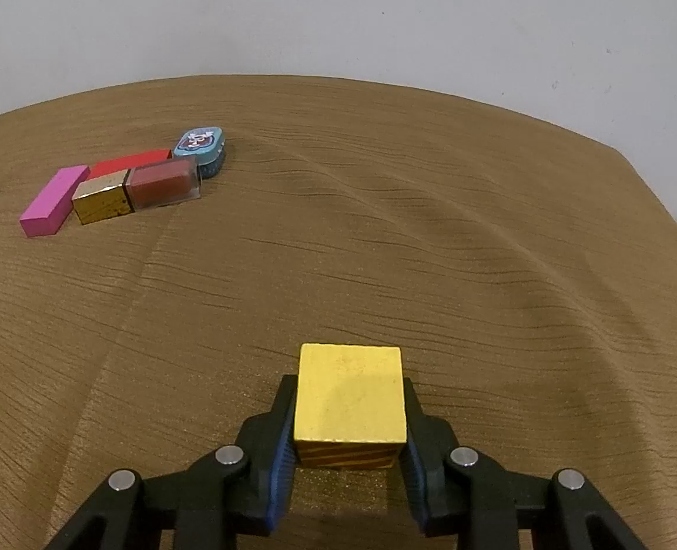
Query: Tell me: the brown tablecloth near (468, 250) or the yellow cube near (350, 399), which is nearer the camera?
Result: The yellow cube.
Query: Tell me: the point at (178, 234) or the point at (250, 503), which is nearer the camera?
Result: The point at (250, 503).
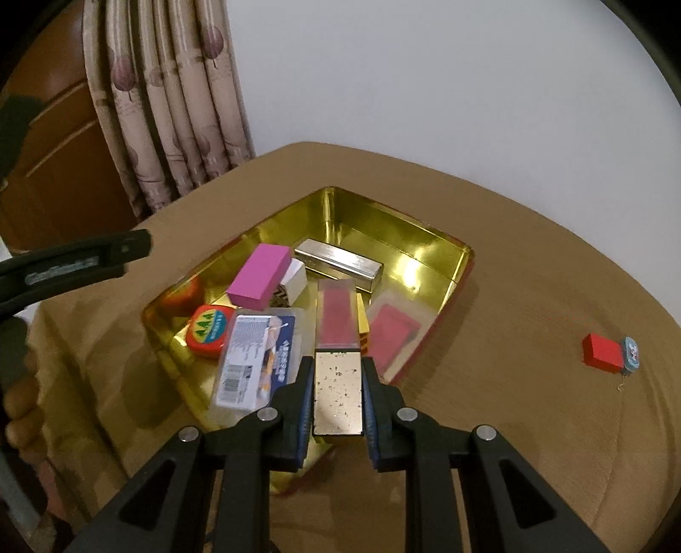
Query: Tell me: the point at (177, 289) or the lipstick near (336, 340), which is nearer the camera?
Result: The lipstick near (336, 340).
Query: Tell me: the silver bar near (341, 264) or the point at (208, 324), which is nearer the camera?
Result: The point at (208, 324).
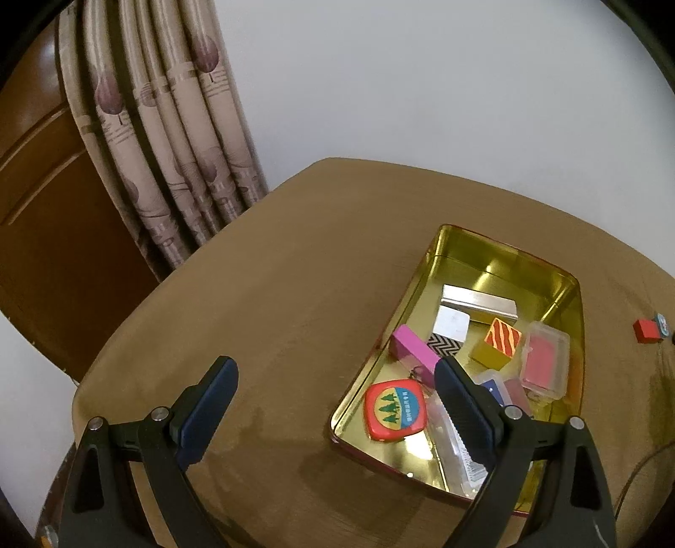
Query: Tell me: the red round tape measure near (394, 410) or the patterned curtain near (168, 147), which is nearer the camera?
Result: The red round tape measure.
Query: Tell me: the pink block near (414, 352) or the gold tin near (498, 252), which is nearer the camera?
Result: The pink block.
